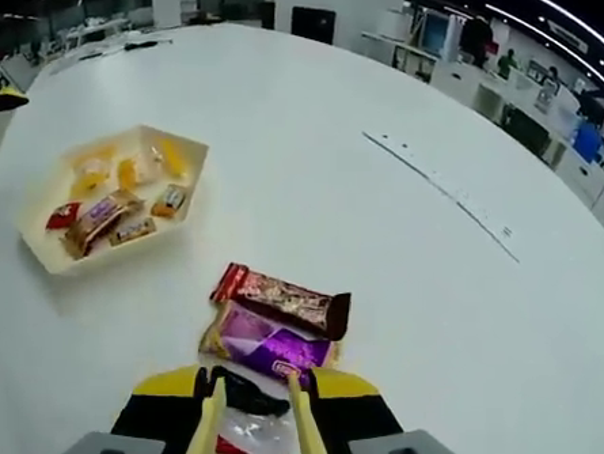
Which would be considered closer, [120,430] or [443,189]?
[120,430]

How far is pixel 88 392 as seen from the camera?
0.126m

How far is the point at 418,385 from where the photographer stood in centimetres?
17.3

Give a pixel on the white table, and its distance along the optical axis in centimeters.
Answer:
(372, 237), 27.0 centimeters

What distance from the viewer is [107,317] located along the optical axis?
0.167 meters

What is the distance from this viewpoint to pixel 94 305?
171 mm

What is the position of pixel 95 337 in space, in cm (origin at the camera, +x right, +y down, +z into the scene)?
(-14.4, 7.8, 15.4)

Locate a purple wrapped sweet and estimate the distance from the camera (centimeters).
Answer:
(270, 343), 16.9 centimeters

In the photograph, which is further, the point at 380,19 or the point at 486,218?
the point at 380,19

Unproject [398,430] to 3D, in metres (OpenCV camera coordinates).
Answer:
(0.031, 0.057, 0.065)

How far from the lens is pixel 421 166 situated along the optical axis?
1.278 feet

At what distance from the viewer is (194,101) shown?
0.447 m

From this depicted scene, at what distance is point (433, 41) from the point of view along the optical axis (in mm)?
1764

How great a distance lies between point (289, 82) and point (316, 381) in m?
0.610

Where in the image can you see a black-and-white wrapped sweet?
[257, 420]

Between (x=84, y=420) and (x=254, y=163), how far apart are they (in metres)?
0.301

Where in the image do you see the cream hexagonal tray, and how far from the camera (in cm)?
[122,203], 22.1 cm

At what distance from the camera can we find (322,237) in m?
0.259

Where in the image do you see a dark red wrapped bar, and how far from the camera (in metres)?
(284, 295), 0.197 metres

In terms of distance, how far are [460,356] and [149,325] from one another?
0.242 metres

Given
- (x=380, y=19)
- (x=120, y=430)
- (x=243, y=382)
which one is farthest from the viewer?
(x=380, y=19)

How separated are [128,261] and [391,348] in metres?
0.219
